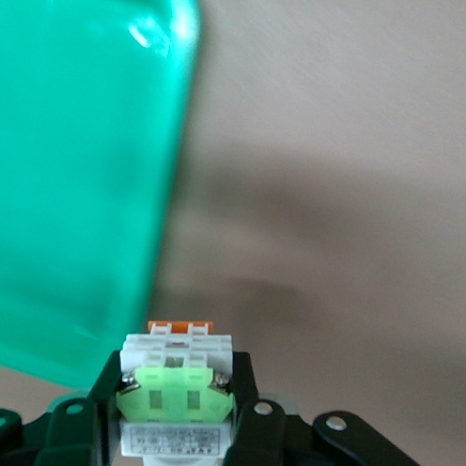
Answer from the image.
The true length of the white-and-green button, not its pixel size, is 37 millimeters.
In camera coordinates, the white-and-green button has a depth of 127 millimeters.
